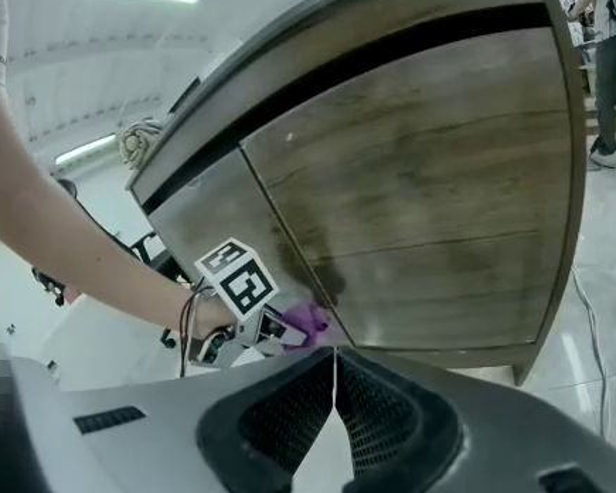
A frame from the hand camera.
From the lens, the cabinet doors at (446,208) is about 20.5 cm away.
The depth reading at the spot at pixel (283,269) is 37.5 cm.
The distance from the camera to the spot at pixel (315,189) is 26.3 cm.
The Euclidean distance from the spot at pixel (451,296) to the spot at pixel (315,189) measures 24.6 cm.
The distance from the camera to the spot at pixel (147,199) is 42.9 cm.
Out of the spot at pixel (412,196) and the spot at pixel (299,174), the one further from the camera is the spot at pixel (299,174).
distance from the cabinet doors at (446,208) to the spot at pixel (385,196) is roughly 7.0 cm
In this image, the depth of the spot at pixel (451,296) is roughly 26.8 cm.
